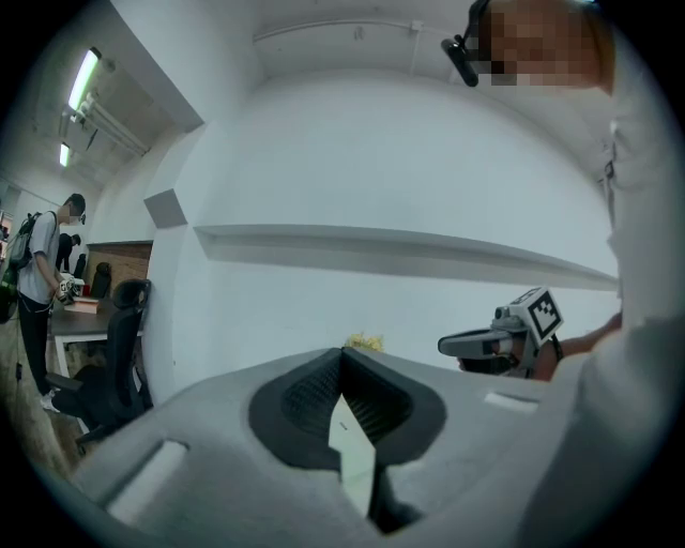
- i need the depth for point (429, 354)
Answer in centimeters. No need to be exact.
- 67 cm.
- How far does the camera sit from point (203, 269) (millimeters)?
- 797 mm.
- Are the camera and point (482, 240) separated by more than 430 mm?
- Yes.
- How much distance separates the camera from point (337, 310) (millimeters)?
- 732 mm.
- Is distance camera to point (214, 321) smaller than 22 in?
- No.
